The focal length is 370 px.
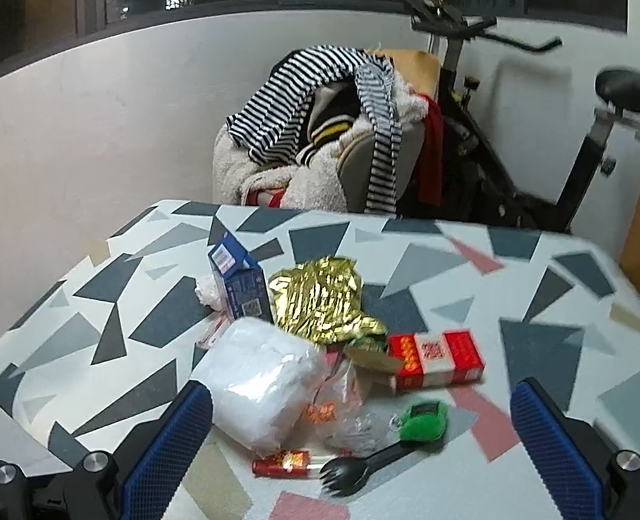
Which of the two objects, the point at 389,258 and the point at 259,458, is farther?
the point at 389,258

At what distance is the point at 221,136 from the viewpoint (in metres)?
1.14

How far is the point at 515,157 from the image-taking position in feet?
4.11

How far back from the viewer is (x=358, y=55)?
0.94m

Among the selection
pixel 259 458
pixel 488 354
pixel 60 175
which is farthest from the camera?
pixel 60 175

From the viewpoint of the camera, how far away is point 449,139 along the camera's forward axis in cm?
115.8

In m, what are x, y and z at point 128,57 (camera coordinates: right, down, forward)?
(-0.639, -0.656, 0.961)

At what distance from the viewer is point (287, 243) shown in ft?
2.05

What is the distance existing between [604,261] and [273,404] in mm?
591

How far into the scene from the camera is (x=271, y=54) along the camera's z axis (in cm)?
118.7

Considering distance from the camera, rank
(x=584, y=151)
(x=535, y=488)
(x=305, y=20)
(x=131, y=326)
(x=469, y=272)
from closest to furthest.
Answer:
(x=535, y=488), (x=131, y=326), (x=469, y=272), (x=584, y=151), (x=305, y=20)

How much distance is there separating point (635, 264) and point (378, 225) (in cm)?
48.6

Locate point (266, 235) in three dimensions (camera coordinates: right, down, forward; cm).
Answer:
(-9.5, -4.3, 65.5)

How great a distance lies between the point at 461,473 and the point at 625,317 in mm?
346

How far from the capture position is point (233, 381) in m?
0.29

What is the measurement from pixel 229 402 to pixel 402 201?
892 millimetres

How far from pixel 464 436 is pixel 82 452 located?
0.38 metres

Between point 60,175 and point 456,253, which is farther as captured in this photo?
point 60,175

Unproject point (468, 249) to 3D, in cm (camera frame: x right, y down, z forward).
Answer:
(23.7, -1.8, 56.5)

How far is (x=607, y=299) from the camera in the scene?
419 mm

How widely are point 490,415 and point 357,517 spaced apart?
155 millimetres

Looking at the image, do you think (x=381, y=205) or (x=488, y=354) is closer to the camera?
(x=488, y=354)

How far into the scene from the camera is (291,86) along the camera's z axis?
97.3cm
